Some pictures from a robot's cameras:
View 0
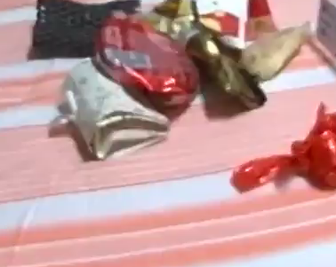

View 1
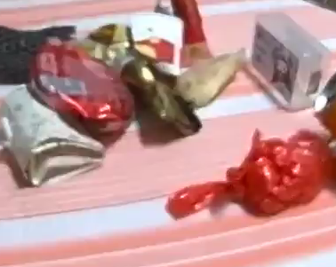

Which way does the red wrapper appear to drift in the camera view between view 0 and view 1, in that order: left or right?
Left
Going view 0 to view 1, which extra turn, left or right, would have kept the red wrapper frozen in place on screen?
Left
